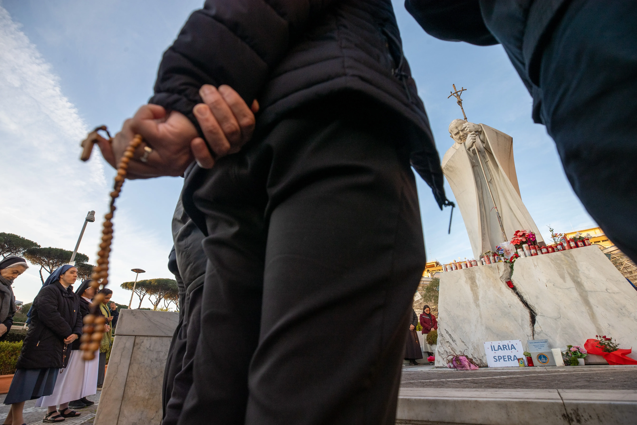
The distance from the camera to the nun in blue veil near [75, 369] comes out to 13.0 feet.
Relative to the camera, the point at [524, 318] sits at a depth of 15.8 feet.
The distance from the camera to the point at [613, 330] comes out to 13.8 feet.
